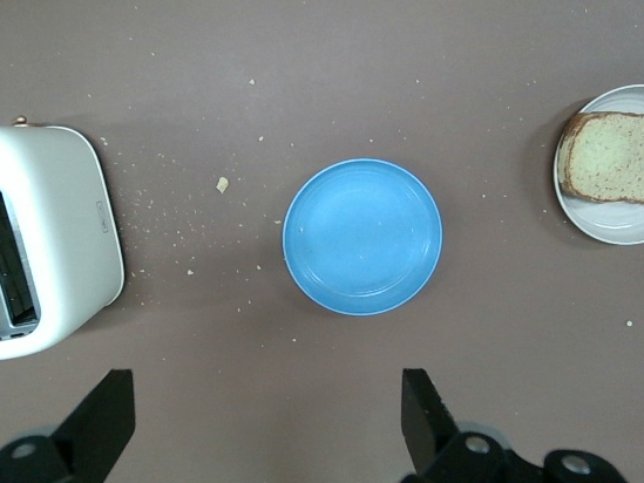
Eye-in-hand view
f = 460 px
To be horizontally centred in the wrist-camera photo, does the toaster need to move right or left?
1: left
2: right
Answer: 2
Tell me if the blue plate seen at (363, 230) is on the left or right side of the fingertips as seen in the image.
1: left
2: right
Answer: 2
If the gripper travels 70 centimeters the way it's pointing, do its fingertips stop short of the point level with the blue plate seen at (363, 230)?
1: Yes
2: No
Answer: 2
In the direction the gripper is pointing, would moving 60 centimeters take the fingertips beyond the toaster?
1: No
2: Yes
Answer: 2
